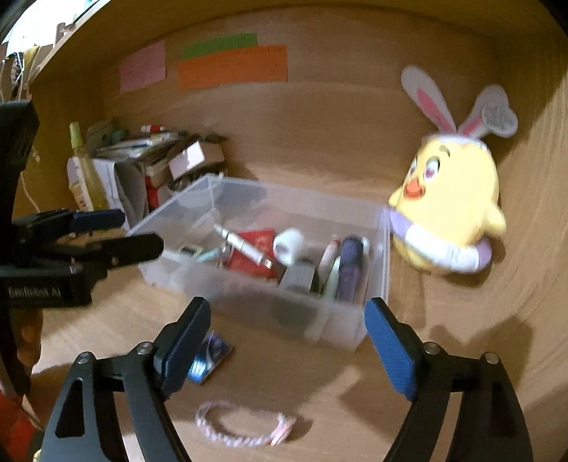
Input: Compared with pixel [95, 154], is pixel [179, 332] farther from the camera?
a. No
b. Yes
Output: a. No
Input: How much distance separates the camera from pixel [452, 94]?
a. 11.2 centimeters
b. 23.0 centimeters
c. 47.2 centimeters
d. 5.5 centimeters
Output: b. 23.0 centimeters
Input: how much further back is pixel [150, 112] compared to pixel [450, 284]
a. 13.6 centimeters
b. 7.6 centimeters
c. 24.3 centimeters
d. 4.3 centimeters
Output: a. 13.6 centimeters
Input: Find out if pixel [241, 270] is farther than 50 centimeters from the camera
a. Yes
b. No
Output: b. No
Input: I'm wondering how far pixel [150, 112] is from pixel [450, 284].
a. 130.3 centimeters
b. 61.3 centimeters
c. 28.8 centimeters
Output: b. 61.3 centimeters
